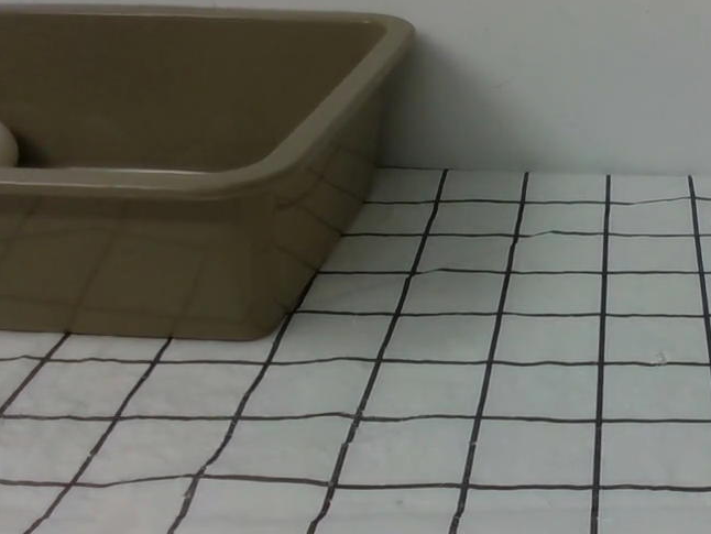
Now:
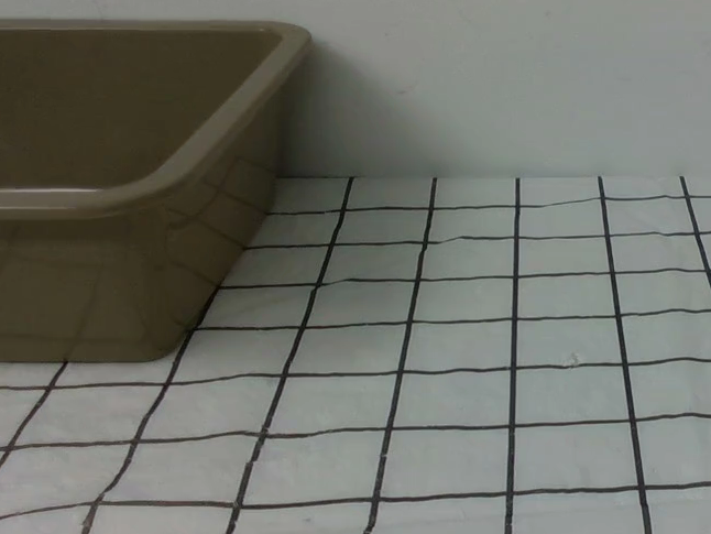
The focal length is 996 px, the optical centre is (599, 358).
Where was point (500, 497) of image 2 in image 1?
[586, 490]
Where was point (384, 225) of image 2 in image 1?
[477, 217]
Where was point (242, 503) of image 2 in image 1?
[337, 483]
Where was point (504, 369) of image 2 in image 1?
[592, 364]
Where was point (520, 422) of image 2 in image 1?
[606, 417]
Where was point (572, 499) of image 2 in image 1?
[658, 496]
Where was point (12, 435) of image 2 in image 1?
[119, 406]
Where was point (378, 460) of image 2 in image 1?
[467, 448]
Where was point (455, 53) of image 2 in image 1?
[552, 49]
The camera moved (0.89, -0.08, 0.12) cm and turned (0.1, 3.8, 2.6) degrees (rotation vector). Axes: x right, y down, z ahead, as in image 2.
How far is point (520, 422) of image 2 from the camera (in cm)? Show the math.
Same point in image 1: (606, 417)
Lens distortion: small
Without the rotation = (606, 417) rotated by (-0.1, -3.8, -2.6) degrees = (543, 420)
Shift in x = 543 - 520 = 23 px
Pixels from centre = 543 - 599 = -56 px
Depth = (focal length · move right - pixels from centre · move ahead) / shift = (996 · 0.89 - (-56) · 0.12) / 23 = (886.44 - (-6.72)) / 23 = 893.16 / 23 = 38.8 cm
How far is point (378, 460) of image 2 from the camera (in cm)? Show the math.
Same point in image 1: (467, 448)
Lens distortion: small
Without the rotation = (467, 448) rotated by (-0.1, -3.8, -2.6) degrees = (403, 458)
Shift in x = 403 - 378 = 25 px
Pixels from centre = 403 - 599 = -196 px
Depth = (focal length · move right - pixels from centre · move ahead) / shift = (996 · 0.89 - (-196) · 0.12) / 25 = (886.44 - (-23.52)) / 25 = 909.96 / 25 = 36.4 cm
